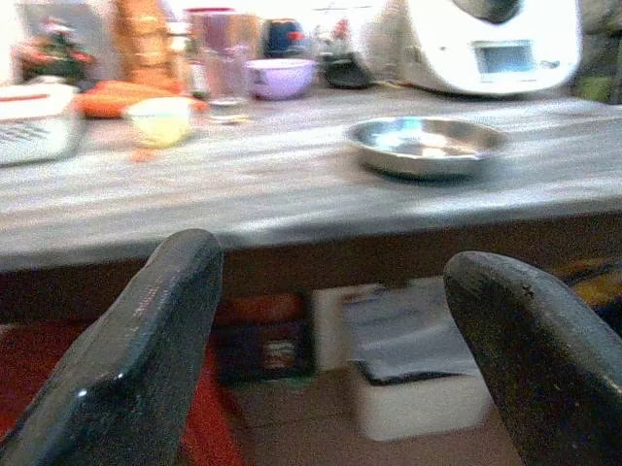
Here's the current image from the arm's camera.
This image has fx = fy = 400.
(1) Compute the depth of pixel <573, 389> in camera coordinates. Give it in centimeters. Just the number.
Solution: 5.9
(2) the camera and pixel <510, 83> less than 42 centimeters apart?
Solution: no
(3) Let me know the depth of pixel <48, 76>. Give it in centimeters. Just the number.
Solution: 64.3
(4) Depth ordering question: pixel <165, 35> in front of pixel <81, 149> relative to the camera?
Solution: no
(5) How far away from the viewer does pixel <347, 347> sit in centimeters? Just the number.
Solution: 81.6
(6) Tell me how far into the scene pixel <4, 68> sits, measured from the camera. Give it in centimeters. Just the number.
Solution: 81.3
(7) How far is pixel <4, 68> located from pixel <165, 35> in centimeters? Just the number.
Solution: 37.0
